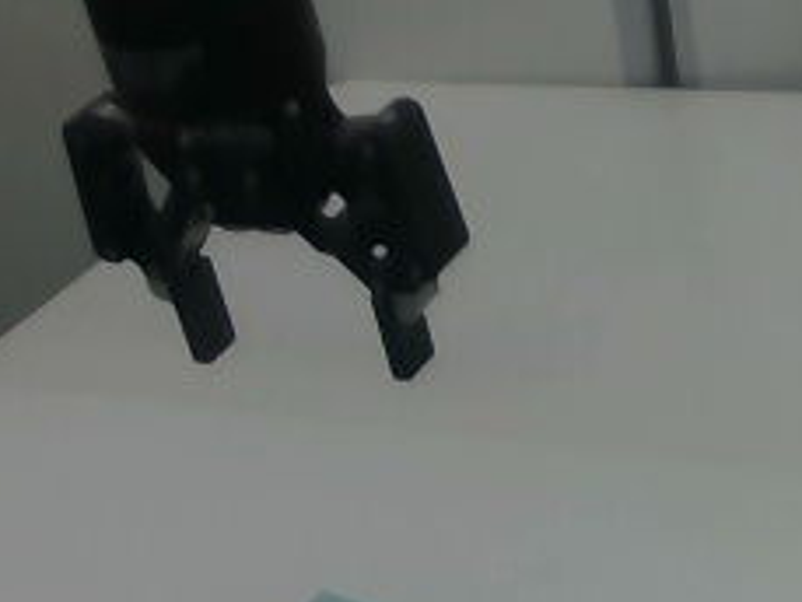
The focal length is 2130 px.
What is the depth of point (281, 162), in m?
0.743
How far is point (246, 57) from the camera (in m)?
0.707
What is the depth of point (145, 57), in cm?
70.6
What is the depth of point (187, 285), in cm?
80.6
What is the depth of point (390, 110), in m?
0.722
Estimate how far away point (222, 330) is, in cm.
82.8
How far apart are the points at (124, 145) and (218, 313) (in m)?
0.076
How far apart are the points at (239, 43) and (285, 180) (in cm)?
5.4
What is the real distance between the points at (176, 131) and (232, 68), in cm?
5.7
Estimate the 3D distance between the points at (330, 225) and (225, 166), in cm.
4.7
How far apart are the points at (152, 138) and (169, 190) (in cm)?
1.9
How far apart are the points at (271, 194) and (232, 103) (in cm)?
4.1
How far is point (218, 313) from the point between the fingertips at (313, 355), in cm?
4.5
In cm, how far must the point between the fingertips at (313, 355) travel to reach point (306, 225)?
7.3
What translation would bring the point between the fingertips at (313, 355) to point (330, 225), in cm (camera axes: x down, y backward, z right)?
-3.8, 6.6, 1.5
